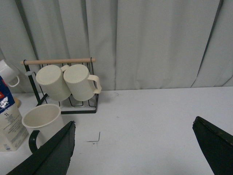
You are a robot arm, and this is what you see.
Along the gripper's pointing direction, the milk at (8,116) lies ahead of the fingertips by 199 mm.
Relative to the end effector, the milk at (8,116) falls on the left.
